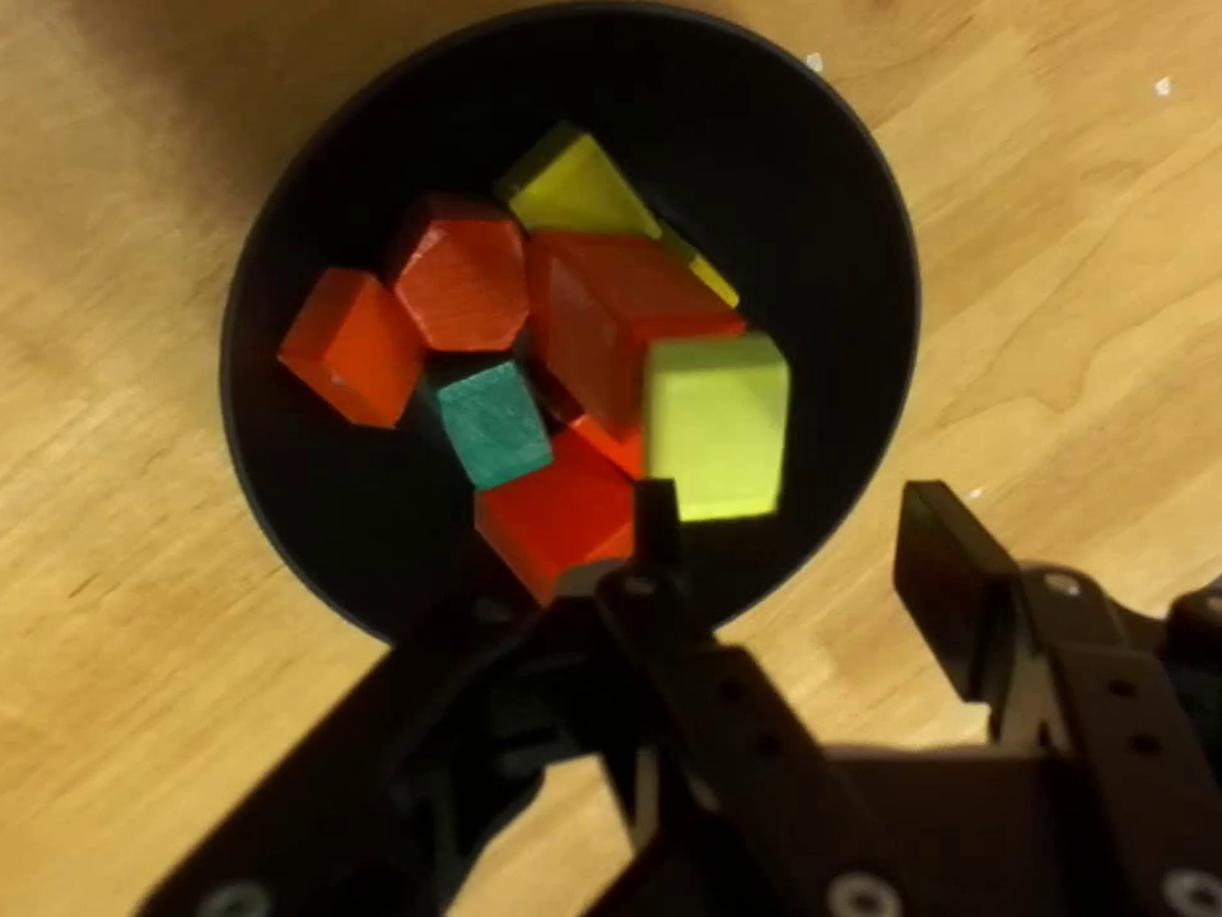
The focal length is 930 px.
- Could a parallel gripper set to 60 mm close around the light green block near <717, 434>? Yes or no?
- yes
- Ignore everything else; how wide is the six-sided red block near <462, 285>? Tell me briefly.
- roughly 33 mm
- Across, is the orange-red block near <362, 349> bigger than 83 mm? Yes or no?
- no
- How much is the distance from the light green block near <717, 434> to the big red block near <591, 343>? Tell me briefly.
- 40 mm or so.
